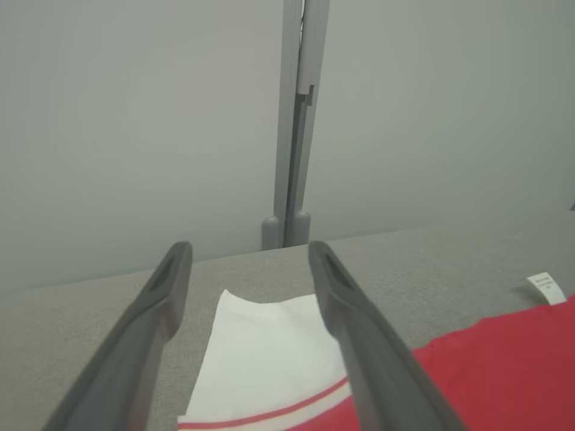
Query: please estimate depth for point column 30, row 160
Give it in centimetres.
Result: 40.1 cm
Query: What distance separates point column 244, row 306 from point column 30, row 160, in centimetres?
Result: 40.9 cm
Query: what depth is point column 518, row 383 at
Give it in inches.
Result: 8.8 in
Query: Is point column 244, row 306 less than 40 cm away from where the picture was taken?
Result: yep
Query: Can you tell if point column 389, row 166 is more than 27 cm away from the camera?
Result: yep
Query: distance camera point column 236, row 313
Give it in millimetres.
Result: 260 mm
